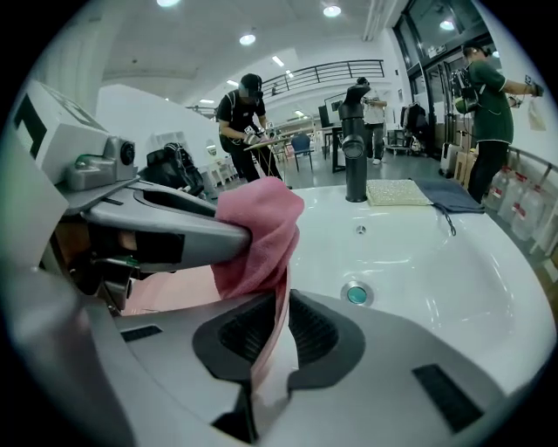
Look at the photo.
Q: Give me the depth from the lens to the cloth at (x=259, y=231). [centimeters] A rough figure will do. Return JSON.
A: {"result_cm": 10}
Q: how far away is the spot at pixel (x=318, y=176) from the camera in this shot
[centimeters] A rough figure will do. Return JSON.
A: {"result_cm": 211}
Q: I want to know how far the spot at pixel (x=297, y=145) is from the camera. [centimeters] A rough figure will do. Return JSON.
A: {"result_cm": 256}
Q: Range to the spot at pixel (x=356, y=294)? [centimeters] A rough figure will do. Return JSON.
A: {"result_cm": 21}
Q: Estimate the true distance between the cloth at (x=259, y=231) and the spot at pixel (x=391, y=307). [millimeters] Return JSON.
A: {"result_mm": 252}
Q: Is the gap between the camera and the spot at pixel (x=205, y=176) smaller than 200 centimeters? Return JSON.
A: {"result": false}
